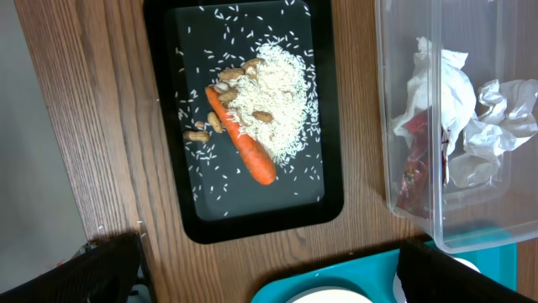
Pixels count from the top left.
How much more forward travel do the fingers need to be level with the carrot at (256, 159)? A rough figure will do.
About 8 inches
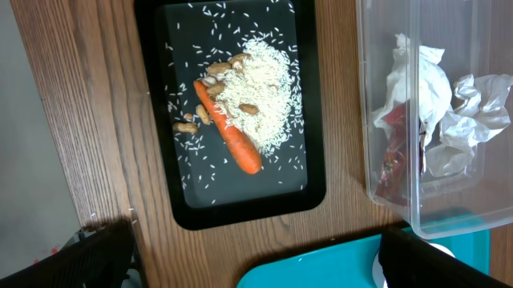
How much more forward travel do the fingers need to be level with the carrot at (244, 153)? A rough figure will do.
About 8 inches
